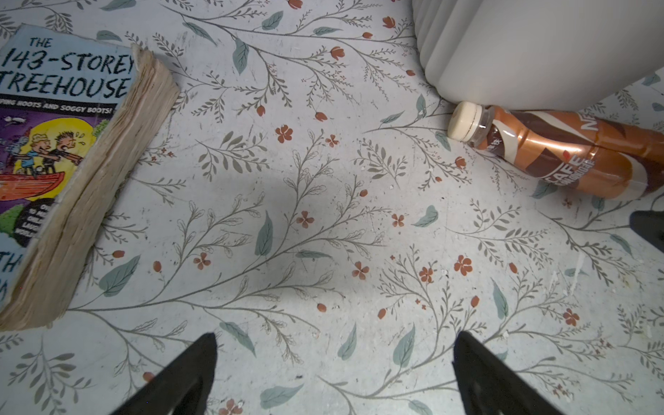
Compute the depth of the bottle near [561, 159] in camera coordinates.
8.0 inches
Compute the depth of the bin wall near [528, 44] in camera coordinates.
6.6 inches
Compute the depth of the spot at [235, 138] in camera coordinates.
8.7 inches
